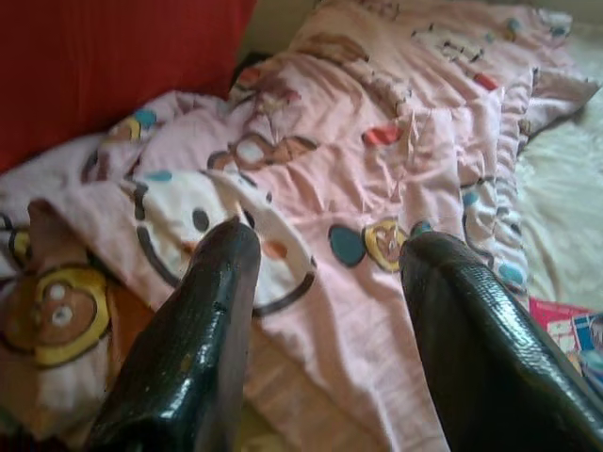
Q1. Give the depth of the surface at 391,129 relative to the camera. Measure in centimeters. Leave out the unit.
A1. 54.9

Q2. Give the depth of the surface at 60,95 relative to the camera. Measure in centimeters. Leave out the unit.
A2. 38.0

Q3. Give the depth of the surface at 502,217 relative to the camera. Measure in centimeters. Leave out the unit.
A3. 49.6

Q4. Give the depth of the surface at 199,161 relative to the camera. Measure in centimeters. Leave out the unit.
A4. 46.6

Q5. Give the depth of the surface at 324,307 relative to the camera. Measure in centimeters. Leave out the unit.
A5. 35.4

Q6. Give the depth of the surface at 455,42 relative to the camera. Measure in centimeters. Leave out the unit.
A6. 91.6

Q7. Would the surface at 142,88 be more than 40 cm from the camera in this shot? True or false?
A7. true

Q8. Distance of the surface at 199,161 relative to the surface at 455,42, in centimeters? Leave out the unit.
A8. 76.5

